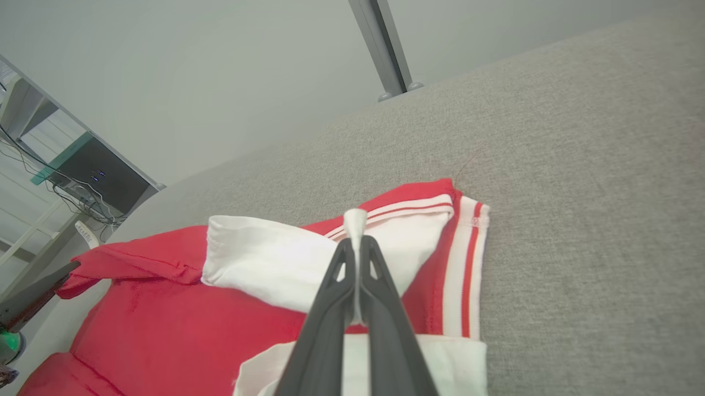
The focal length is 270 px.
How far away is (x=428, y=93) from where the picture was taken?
12.03 inches

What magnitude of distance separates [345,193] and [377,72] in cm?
50.9

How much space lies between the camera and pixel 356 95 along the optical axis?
67.3 cm

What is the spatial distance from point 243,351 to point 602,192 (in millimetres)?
226

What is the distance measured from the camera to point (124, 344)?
0.228 metres

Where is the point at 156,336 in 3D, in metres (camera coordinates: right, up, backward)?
(-0.157, -0.095, -0.216)

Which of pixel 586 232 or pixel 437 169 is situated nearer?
pixel 586 232

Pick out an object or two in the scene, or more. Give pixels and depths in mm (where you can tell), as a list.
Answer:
- metal post (385,50): 588 mm
- white sleeve (356,219)

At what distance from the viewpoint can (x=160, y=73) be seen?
0.719 m

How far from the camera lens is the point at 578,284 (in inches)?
4.68

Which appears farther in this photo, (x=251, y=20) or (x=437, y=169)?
(x=251, y=20)

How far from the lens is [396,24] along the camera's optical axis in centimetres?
54.0

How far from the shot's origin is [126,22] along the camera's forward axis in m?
0.628

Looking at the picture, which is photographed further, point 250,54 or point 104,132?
point 104,132

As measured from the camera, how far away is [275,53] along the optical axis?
62.9cm

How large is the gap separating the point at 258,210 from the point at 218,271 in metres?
0.130

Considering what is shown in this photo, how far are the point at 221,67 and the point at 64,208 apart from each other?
96.98 inches

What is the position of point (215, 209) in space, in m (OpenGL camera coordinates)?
(-0.171, 0.013, -0.342)
